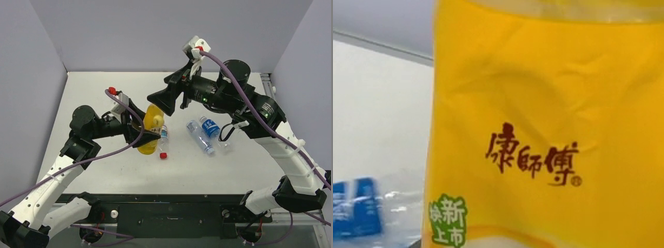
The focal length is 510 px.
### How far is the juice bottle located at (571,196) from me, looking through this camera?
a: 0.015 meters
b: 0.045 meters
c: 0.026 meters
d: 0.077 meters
d

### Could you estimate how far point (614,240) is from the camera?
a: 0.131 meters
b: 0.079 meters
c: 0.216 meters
b

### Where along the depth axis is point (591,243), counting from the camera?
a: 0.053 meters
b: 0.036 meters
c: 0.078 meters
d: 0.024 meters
c

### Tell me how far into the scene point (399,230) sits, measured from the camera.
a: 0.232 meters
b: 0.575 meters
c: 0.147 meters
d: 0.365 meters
b

